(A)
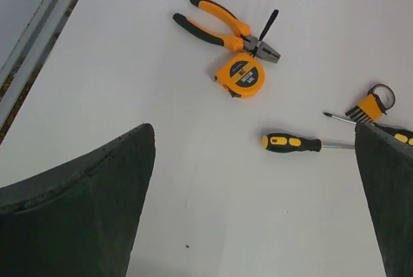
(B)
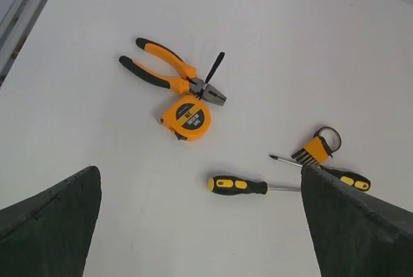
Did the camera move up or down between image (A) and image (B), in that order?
Up
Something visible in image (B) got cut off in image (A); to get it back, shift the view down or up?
Up
